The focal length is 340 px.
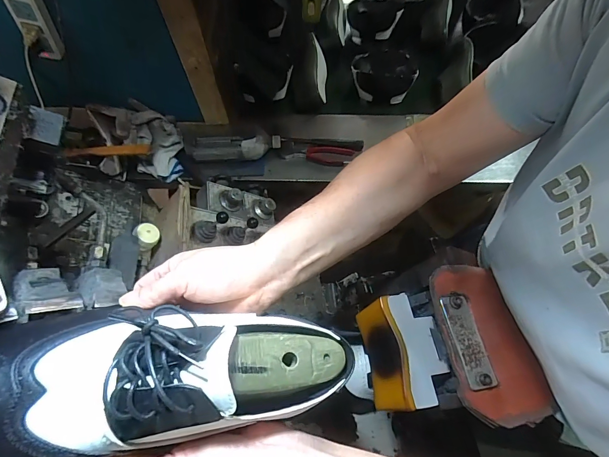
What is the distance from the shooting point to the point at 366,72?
100.1 centimetres

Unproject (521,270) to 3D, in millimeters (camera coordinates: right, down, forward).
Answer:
(204, 40, 319)

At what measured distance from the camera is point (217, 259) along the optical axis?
289mm

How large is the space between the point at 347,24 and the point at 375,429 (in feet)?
3.851

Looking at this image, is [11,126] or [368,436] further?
[368,436]

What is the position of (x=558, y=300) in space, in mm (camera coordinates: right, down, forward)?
(210, 60, 280)

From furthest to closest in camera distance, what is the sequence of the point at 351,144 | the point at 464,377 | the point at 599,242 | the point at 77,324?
1. the point at 351,144
2. the point at 464,377
3. the point at 77,324
4. the point at 599,242

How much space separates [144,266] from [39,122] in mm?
244

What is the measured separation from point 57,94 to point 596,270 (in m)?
0.951

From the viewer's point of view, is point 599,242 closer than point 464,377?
Yes

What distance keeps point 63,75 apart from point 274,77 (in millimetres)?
520

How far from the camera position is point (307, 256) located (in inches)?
12.35

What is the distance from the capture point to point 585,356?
0.256 m

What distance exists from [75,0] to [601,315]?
81.4 centimetres

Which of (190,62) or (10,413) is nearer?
(10,413)

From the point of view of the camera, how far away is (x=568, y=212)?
25.9 centimetres

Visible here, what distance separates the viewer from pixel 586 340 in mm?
257

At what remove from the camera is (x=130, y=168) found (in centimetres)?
88.0

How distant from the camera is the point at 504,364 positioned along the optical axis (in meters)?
0.315

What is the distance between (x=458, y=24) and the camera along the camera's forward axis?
123.6 centimetres

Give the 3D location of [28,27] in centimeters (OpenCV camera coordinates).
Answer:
(-49.5, -36.1, 60.7)

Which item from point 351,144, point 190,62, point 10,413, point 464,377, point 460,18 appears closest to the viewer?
point 10,413

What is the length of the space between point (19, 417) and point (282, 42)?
1.086 m
